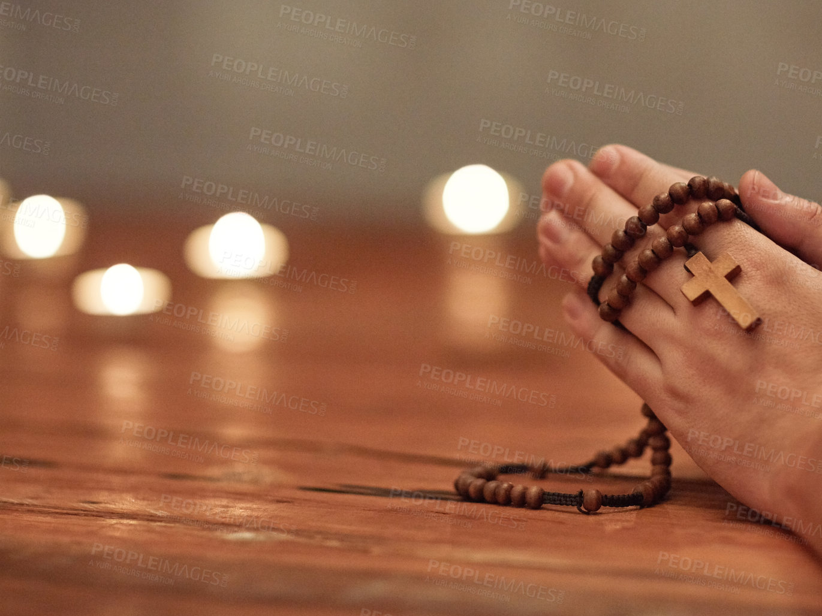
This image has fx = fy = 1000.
Operator: From where the camera is, is pixel column 652, row 324 the more distant one compared to pixel column 765, row 476?
Robot: yes
Operator: From where the camera is, is pixel column 780, row 371 the more distant one compared to the wooden rosary?
Robot: no
Operator: What's the camera depth reading for the wooden cross pendant in cm? Round it. Say it as you would aloud.
Robot: forty-two centimetres
